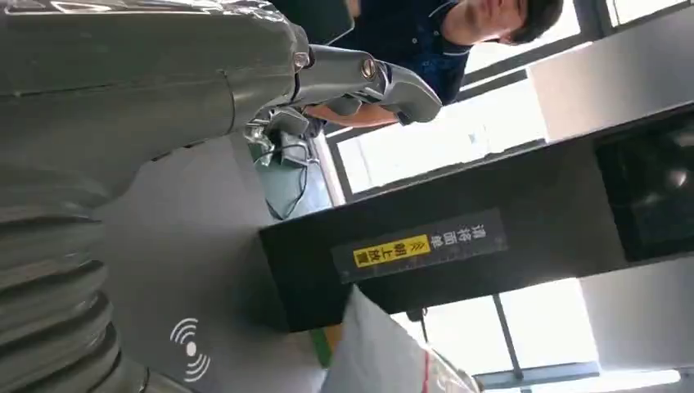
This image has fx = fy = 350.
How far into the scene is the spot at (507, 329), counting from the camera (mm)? ~2832mm
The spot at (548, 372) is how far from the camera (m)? ~2.758m
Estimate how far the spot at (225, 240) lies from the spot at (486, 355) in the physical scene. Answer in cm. ~310.2cm
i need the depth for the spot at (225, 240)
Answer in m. ~0.418m
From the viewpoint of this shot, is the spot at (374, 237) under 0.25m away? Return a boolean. false
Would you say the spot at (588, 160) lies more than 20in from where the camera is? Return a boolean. false
